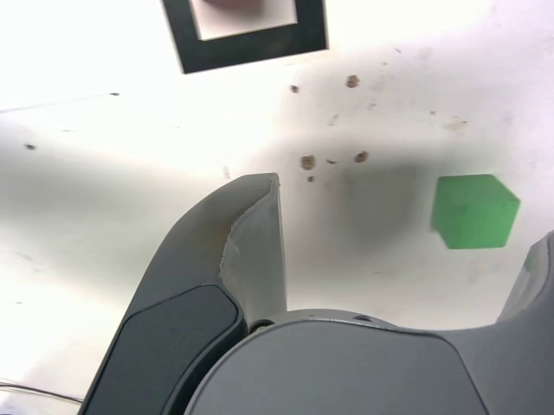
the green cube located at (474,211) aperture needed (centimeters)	5.8
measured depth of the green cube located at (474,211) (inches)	8.9
